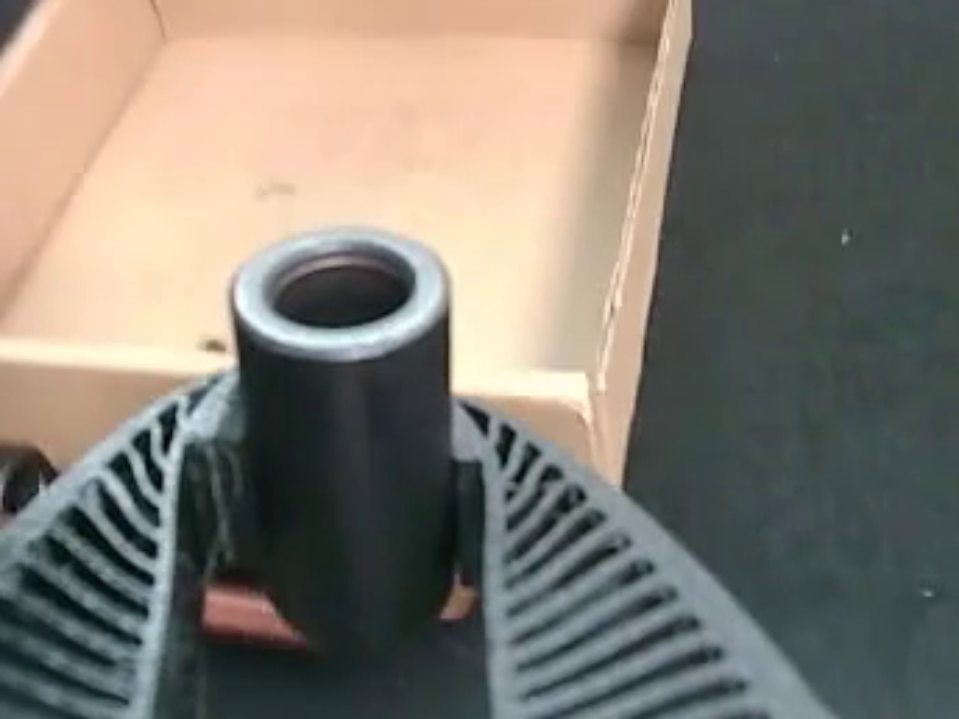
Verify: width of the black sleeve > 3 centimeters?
Nope
